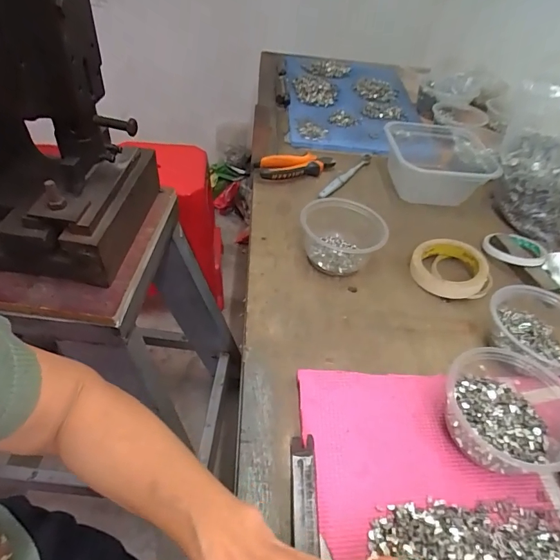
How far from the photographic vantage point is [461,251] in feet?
1.865

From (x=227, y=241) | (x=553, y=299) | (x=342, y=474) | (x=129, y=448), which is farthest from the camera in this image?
(x=227, y=241)

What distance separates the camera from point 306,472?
1.120ft

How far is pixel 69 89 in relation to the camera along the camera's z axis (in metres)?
0.434

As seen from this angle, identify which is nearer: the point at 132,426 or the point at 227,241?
the point at 132,426

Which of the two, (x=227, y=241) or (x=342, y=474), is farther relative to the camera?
(x=227, y=241)

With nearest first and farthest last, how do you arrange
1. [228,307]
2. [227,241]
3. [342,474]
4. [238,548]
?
[238,548], [342,474], [228,307], [227,241]

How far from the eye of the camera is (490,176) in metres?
0.641

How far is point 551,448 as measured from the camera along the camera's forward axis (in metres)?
0.359

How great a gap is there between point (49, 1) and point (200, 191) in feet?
2.384

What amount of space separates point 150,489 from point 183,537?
0.134 feet

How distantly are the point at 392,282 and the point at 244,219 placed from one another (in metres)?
1.196

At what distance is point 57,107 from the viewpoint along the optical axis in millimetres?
440

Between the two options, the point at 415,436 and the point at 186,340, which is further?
the point at 186,340

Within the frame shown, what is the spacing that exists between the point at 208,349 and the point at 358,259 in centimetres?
62.4

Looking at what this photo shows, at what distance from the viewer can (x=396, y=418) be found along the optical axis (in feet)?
1.300

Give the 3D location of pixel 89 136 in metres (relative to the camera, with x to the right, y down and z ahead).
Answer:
(-0.232, -0.175, 0.486)

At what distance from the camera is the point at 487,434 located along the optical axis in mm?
365

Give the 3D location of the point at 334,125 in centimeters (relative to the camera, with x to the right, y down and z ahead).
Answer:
(11.5, -32.7, 84.3)

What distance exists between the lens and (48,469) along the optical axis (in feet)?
2.696

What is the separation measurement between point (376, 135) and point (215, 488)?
28.59 inches

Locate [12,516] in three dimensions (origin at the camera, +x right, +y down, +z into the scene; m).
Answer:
(-0.270, 0.239, 0.401)

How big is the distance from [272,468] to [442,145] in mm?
676
